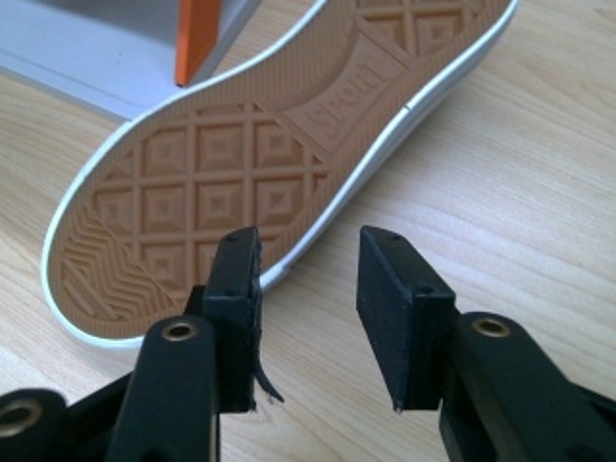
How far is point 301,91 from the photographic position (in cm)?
17.3

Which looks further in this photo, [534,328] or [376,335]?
[534,328]

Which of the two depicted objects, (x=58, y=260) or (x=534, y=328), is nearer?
(x=58, y=260)

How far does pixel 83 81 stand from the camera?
0.789ft

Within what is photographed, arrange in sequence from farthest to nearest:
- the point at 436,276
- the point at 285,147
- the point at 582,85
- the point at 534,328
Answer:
the point at 582,85 > the point at 534,328 > the point at 285,147 > the point at 436,276

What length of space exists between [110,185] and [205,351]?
132mm

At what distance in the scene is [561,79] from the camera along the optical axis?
0.795ft

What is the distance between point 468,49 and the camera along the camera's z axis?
17.3cm

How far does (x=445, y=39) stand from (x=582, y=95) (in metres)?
0.11

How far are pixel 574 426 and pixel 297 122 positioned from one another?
0.463ft

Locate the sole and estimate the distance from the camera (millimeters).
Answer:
(253, 145), 170 millimeters

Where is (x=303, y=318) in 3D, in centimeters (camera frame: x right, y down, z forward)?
(-0.3, 4.2, 20.2)

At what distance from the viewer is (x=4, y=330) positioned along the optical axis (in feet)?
0.66

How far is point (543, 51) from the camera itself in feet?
0.82

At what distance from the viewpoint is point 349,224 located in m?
0.22

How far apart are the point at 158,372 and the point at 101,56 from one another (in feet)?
0.82

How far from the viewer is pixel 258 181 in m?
0.17

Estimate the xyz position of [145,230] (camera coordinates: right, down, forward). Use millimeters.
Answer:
(-68, 0, 169)
